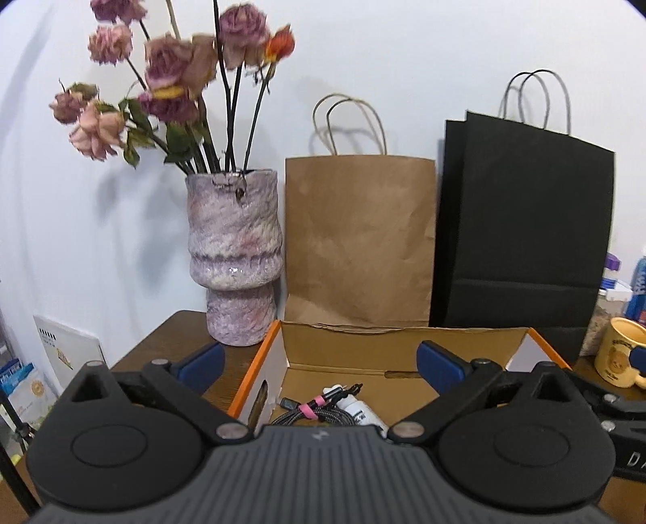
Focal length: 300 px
Depth-wise, the surface at (430, 46) or the surface at (266, 393): which comes first?
Answer: the surface at (266, 393)
What's the depth of the surface at (331, 375) in this frame? (Unit: mm) No need to be exact.
Answer: about 358 millimeters
Does the surface at (477, 272) fall at a range of less than 800 millimeters from the camera? Reply YES or NO.
Answer: YES
How far is the surface at (72, 176) from where the picture was taken? (Unit: mm) No need to be exact.
Answer: about 502 millimeters
is the surface at (570, 228) more distant from the lens than the surface at (459, 402)
Reply YES or NO.
Answer: YES
Find the real distance, not the image one, between the surface at (570, 228) and the surface at (72, 176). (Unit: mm) No need to be exact.
Answer: about 948 millimeters
